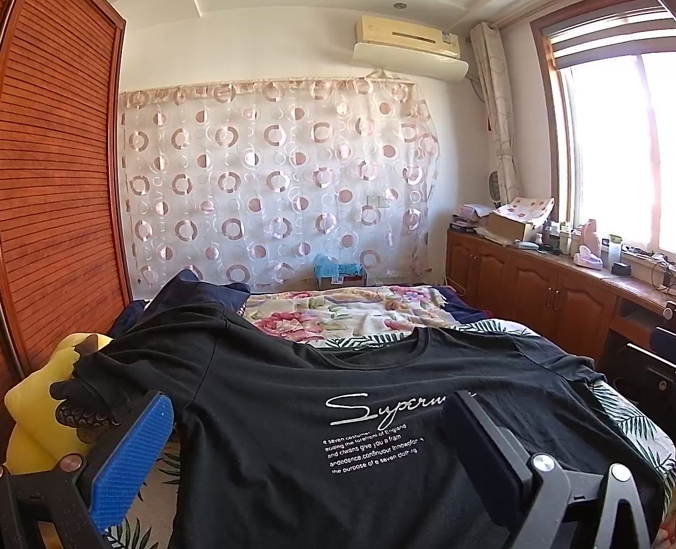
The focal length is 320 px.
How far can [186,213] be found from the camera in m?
1.89

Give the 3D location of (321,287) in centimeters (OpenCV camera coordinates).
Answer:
(-10.1, 7.8, 202.2)

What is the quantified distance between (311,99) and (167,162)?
3.275 feet

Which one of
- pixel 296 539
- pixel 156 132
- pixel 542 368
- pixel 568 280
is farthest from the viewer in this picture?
pixel 156 132

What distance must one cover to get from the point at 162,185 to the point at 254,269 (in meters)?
0.84

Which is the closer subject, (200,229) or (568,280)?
(568,280)

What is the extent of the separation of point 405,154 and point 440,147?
0.29m

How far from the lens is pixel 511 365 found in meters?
0.40

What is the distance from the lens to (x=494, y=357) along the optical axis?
1.375 feet

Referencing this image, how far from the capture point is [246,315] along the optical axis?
118.2 cm

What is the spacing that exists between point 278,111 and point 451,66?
1230mm

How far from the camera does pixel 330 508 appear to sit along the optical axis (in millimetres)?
196

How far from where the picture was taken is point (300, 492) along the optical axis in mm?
211

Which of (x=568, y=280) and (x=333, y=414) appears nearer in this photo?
(x=333, y=414)

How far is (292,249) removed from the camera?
2.09 metres

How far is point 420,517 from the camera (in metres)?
0.18

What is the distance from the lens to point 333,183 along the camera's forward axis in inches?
80.39

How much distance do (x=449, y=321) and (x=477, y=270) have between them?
36.51 inches

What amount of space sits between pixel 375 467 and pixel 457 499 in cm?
7.7

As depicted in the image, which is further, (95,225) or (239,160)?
(239,160)

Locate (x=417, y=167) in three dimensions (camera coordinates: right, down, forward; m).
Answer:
(0.549, -0.737, 2.110)

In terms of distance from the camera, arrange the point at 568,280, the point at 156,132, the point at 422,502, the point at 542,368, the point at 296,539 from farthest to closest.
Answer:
the point at 156,132
the point at 568,280
the point at 542,368
the point at 422,502
the point at 296,539

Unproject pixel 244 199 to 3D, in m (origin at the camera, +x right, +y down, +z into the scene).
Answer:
(-0.578, -0.479, 1.949)
